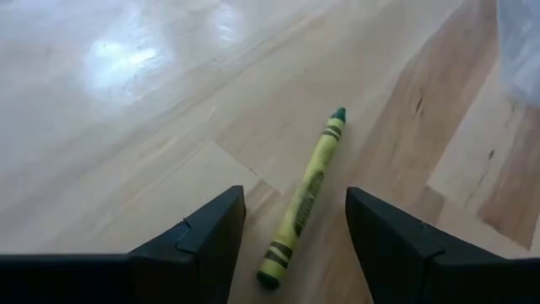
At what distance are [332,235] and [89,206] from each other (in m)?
0.085

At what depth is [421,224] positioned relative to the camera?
73 millimetres

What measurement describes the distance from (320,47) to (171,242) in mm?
123

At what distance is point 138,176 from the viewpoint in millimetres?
101

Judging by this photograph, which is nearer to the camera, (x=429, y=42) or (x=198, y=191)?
(x=198, y=191)

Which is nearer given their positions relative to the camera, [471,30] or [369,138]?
[369,138]

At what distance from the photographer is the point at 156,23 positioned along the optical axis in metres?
0.149

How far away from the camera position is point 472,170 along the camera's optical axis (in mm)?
109

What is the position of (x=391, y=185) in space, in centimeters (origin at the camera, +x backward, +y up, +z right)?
(-10.4, -1.2, 4.6)

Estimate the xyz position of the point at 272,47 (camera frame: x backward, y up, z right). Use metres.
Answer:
(-0.143, 0.056, 0.000)

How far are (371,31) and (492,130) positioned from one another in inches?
3.14

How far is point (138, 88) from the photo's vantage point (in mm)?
123

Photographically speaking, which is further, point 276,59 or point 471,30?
point 471,30

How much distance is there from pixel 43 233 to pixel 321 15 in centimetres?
16.6

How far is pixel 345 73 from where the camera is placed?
13.6 cm

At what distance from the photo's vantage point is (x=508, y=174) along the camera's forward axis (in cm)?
10.8

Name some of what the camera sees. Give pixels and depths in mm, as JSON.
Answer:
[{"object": "yellow-green crayon", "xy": [304, 198], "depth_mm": 92}]

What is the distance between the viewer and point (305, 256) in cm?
9.0
